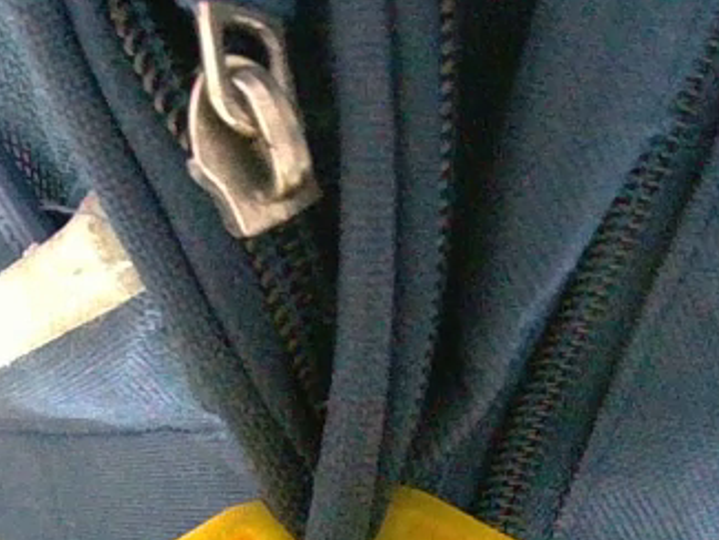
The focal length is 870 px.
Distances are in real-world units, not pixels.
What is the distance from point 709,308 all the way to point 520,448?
0.027 metres

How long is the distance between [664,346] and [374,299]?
44mm

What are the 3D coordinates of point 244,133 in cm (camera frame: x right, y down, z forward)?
(-1.0, -1.2, 7.4)

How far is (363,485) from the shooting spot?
77 mm

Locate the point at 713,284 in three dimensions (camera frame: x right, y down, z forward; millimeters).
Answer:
(40, 2, 99)

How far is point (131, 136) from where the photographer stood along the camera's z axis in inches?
2.86

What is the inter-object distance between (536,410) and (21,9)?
0.067 meters

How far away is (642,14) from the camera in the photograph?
8.0cm

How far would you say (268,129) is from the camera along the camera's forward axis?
73 mm

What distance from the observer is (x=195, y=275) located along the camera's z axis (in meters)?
0.077

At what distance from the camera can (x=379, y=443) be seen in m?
0.077

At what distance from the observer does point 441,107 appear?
0.073 meters

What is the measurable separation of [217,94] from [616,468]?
69 millimetres

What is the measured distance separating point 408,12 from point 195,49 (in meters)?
0.018

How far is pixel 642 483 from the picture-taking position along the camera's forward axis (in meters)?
0.109

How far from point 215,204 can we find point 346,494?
2.8 cm

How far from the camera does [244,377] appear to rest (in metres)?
0.080

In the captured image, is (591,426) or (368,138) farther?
(591,426)

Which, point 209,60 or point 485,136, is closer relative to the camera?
point 209,60

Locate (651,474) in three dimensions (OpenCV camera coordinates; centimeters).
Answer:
(3.5, 2.5, 10.9)
